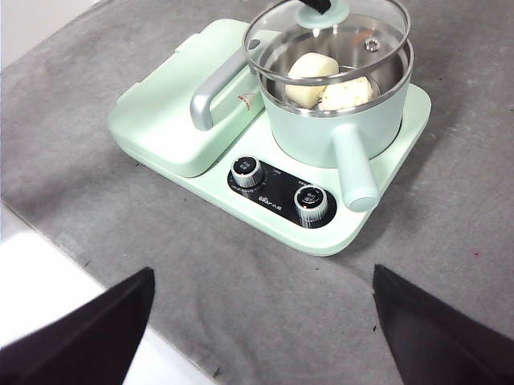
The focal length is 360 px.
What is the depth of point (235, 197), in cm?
40.1
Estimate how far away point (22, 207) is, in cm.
52.6
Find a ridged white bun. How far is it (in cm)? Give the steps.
Position in the image: (347, 91)
Endpoints: (321, 100), (371, 89)
Span in pixels = √((371 − 321)² + (100 − 89)²) = 51 px
Real span ≈ 5.0 cm
Distance = focal length × real span ÷ span in pixels = 360 × 5.0 ÷ 51 = 35.3 cm
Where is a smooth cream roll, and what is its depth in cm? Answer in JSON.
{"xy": [309, 71], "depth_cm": 38.2}
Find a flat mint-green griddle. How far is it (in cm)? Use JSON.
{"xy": [173, 105], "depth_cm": 45.2}
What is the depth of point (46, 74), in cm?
71.9
